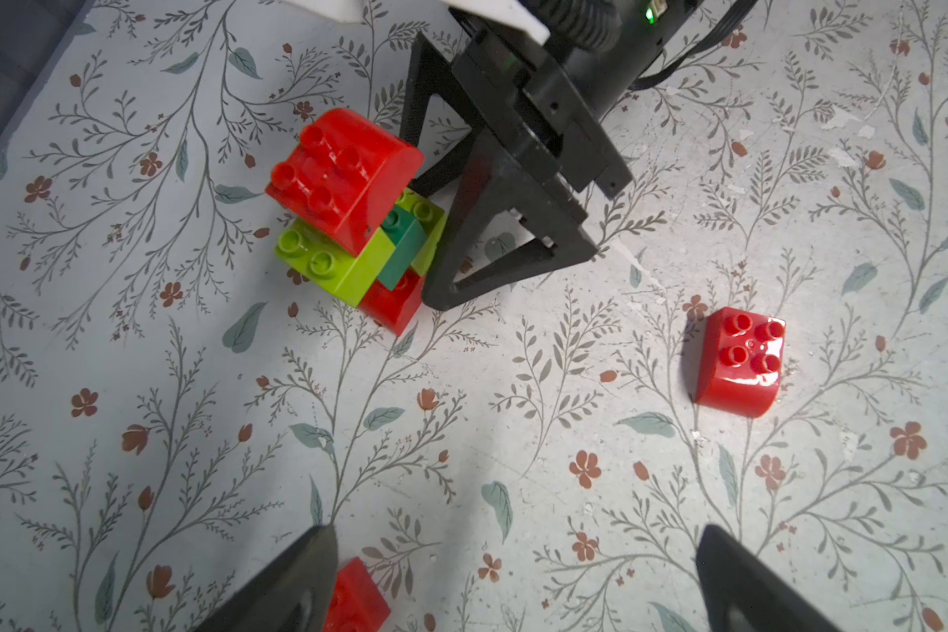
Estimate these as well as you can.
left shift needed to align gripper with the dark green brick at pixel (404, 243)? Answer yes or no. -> yes
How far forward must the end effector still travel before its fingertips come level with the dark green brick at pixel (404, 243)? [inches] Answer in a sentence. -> Along the tool axis, the dark green brick at pixel (404, 243) sits beyond the tool tip by 4 inches.
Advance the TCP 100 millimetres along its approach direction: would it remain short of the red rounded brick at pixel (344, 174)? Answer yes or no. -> no
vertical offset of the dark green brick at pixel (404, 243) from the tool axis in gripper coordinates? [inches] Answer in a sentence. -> The up/down move of the end effector in its own frame that lines it up with the dark green brick at pixel (404, 243) is 2 inches up.
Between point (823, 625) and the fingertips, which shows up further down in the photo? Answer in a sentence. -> Point (823, 625) is further down in the photo.
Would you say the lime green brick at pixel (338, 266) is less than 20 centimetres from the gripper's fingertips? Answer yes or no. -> yes
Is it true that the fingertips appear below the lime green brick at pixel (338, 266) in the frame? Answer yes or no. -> Yes.
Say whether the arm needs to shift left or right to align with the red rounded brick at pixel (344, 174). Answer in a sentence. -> Relative to the end effector, the red rounded brick at pixel (344, 174) falls on the left.
